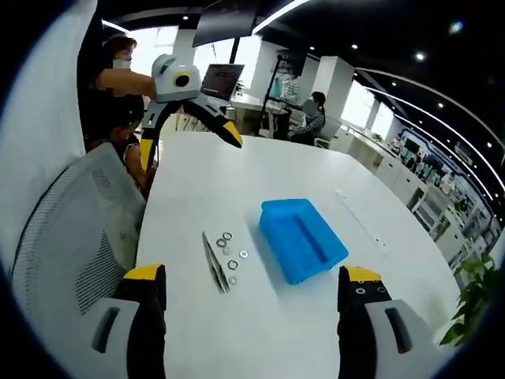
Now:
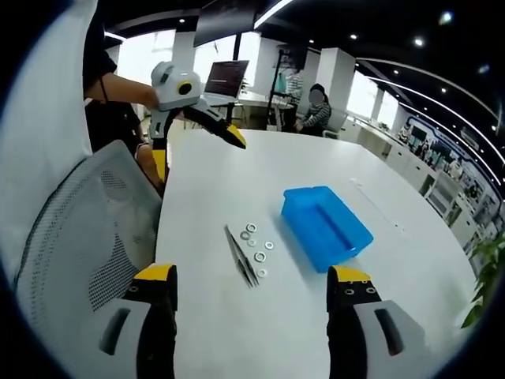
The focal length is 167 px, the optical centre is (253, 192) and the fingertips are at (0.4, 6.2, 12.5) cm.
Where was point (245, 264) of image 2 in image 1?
[218, 271]
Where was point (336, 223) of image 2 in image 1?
[313, 235]
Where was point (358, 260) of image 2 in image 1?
[332, 274]
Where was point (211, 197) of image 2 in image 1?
[193, 202]
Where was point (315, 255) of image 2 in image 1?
[288, 266]
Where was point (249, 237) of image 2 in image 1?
[225, 244]
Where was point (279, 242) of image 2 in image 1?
[254, 251]
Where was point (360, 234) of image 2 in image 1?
[335, 248]
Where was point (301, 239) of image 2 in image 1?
[276, 250]
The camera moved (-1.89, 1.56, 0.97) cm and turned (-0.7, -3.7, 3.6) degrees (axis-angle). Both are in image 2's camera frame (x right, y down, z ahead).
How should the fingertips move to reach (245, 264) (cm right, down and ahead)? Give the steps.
In image 1: (218, 271)
Lens distortion: too large to triangulate
Depth by eye ≈ 23.9 cm
Right of the camera ≈ -1.3 cm
Down from the camera ≈ 11.1 cm
From the fingertips = (right, down, depth) − fingertips = (-1.3, 11.1, 23.9) − (0.4, 6.2, 12.5) = (-1.7, 4.9, 11.4) cm
Between the fingers? no
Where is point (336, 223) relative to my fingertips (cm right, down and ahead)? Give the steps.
In image 1: (313, 235)
Lens distortion: small
Corrected for the turn = (313, 235) rotated by (0.7, 3.7, -3.6) degrees = (328, 230)
Shift in x = 328 − 336 = -8 px, too small to triangulate
Depth by eye ≈ 32.7 cm
Right of the camera ≈ 18.0 cm
Down from the camera ≈ 6.6 cm
From the fingertips = (right, down, depth) − fingertips = (18.0, 6.6, 32.7) − (0.4, 6.2, 12.5) = (17.6, 0.4, 20.2) cm
Between the fingers? no
